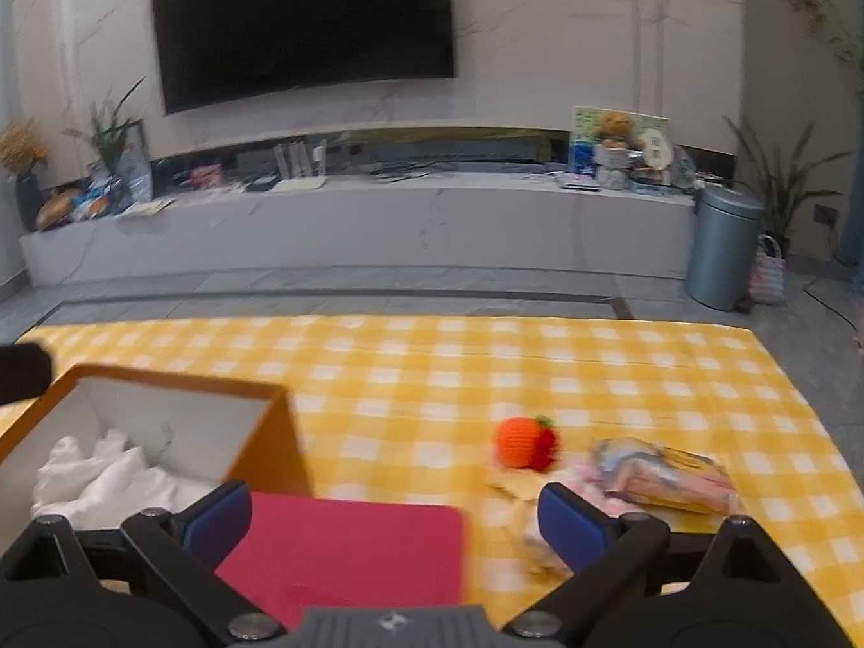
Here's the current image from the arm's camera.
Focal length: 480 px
Operator: Where in the image can you see a pastel packet? (Use "can't see it" if it's out of view.)
Robot: (667, 476)
Operator: Locate an orange box with one point. (Use "can't see it" if it's out of view.)
Robot: (269, 447)
Operator: Point to the yellow checked cloth. (Use "can't see it" if it's out of view.)
Robot: (533, 358)
Operator: How wide is the orange knitted fruit from the gripper's point of view? Measure in inches. Round it. Write numbers in words. (Use "can't see it" if it's out of view.)
Robot: Two inches.
